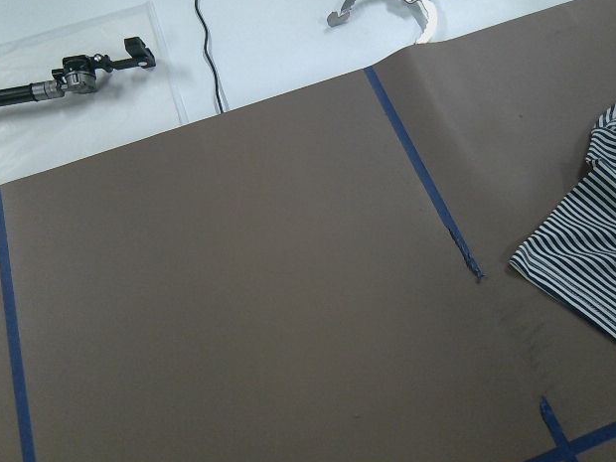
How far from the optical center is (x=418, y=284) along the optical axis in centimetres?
41.3

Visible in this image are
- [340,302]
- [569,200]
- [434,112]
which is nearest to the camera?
[340,302]

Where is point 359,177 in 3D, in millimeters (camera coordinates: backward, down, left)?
(-454, -53, -50)

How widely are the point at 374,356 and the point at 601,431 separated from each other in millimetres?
187

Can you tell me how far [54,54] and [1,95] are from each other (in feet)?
0.34

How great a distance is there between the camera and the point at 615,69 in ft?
1.60

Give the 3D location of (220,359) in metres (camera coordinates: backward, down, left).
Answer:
(-0.396, 0.110, 0.075)

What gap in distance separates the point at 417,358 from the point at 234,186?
233 mm

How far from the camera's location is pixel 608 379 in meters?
0.38

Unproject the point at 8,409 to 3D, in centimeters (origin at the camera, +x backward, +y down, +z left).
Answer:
(-38.6, 15.1, 25.2)

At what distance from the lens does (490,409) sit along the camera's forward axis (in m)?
0.37

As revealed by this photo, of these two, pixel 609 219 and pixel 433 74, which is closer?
pixel 609 219

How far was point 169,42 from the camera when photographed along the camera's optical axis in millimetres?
657

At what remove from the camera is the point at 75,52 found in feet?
2.15

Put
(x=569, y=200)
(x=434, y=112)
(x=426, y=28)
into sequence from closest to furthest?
(x=569, y=200) < (x=434, y=112) < (x=426, y=28)

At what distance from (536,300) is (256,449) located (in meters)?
0.27

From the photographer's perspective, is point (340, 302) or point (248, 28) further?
point (248, 28)

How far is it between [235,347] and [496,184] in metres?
0.29

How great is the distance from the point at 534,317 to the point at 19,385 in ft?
1.47

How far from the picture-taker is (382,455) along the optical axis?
36.3 cm

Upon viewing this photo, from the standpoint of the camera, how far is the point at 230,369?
1.287 ft

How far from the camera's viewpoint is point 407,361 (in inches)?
15.32

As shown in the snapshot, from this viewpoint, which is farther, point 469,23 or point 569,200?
point 469,23
